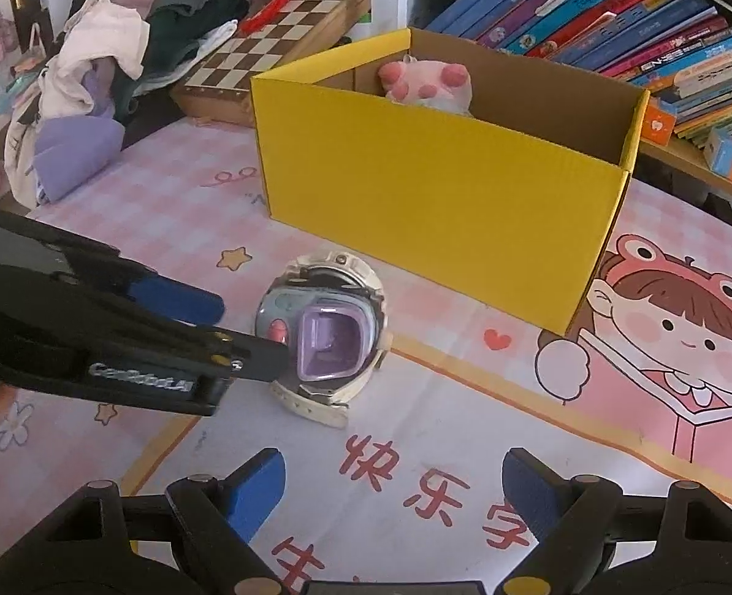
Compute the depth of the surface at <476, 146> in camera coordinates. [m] Approx. 0.221 m.
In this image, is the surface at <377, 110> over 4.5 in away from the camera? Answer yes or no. Yes.
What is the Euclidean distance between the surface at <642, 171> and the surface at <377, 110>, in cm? Approx. 39.2 cm.
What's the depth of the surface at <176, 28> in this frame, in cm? Approx. 53.1 cm.
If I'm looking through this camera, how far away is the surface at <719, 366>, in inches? Approx. 9.7 in.
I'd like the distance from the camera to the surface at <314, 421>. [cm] Approx. 22.9 cm.
